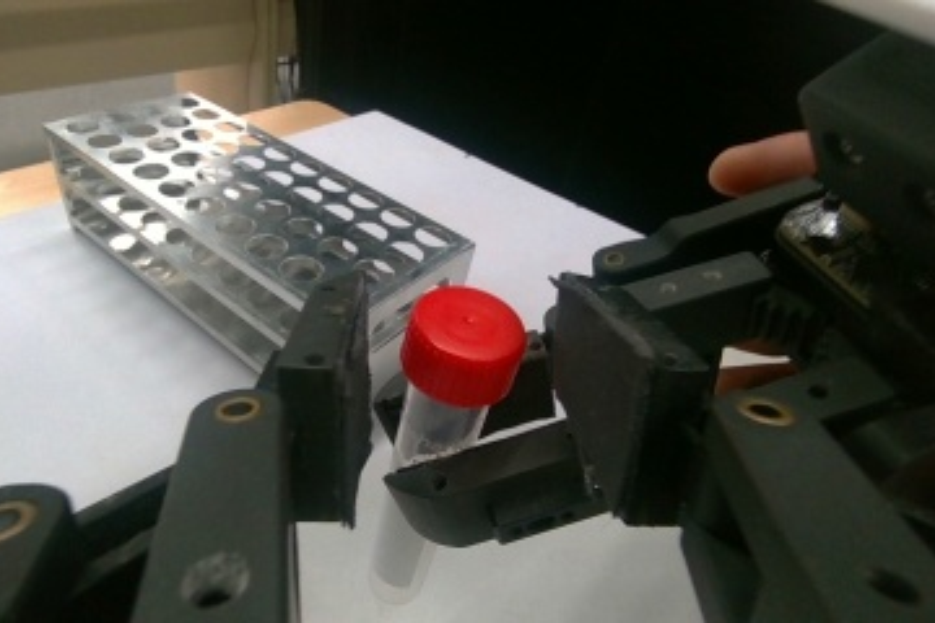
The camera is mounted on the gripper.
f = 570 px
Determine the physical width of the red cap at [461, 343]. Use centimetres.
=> Roughly 1.9 centimeters
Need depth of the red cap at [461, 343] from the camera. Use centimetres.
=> Roughly 9.3 centimeters
